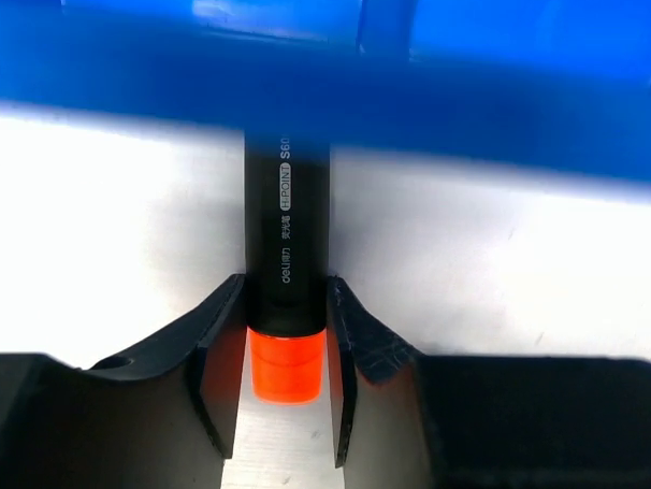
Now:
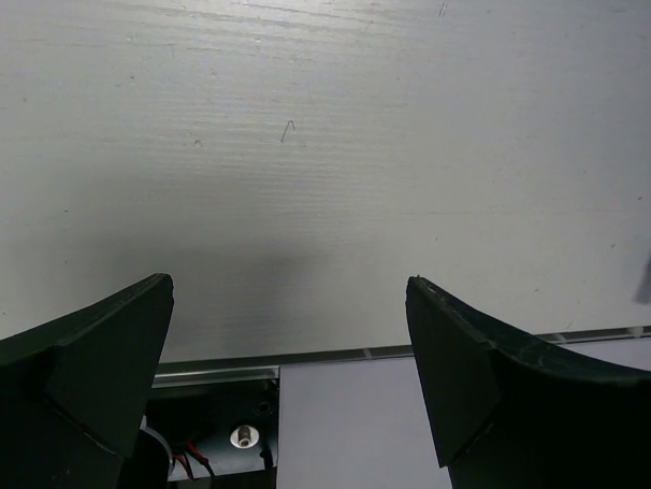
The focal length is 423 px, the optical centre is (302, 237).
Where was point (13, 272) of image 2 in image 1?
out of view
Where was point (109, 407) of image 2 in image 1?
on the gripper
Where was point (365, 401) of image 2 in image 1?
out of view
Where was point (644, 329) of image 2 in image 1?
out of view
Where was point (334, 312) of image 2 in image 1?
out of view
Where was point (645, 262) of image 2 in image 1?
out of view
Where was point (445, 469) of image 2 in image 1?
on the gripper
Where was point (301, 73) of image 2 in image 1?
out of view
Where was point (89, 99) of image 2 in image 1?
out of view
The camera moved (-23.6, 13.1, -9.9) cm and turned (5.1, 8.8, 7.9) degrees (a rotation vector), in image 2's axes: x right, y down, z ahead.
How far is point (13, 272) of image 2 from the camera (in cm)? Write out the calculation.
Match in image 1: out of view, so can't triangulate
Depth by eye ≈ 22.4 cm
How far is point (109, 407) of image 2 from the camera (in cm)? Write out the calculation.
Match in image 1: it moves with the camera, so can't triangulate
Depth by eye ≈ 10.3 cm
